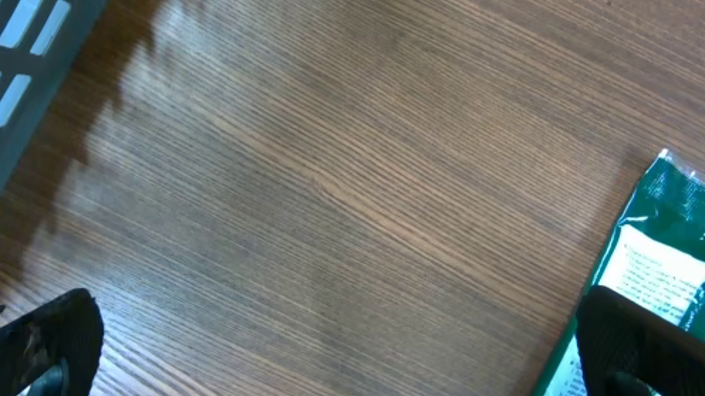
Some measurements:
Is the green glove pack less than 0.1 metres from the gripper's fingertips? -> No
